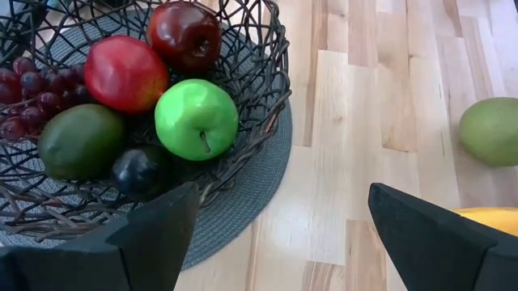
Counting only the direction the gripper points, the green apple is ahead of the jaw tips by 13.4 cm.
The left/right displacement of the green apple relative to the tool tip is 6.9 cm left.
